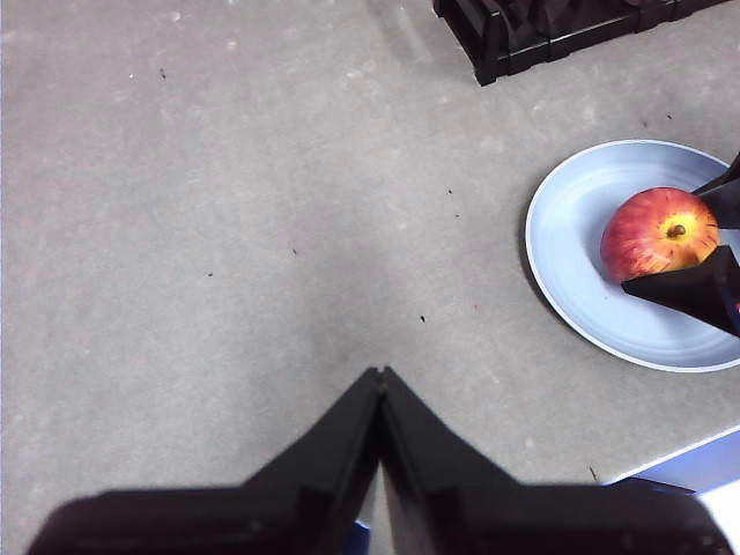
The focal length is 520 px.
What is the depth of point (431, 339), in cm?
40.5
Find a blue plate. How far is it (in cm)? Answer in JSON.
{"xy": [574, 205], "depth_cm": 43.9}
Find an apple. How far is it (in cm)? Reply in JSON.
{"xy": [664, 230], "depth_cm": 36.4}
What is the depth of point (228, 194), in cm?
47.5
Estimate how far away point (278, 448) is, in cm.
37.8
